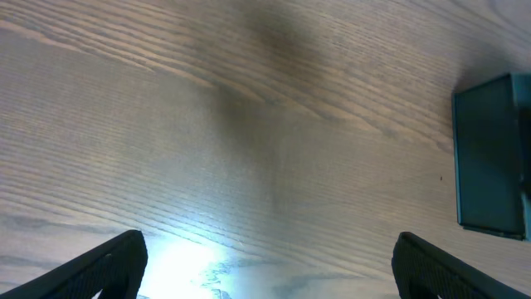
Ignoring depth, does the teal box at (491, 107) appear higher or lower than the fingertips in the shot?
In the shot, the teal box at (491, 107) appears higher than the fingertips.

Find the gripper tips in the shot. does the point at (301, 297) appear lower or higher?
The point at (301, 297) is lower in the shot.

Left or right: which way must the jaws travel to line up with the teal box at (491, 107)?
For the teal box at (491, 107), it's right.

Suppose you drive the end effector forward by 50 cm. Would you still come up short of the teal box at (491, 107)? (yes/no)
no

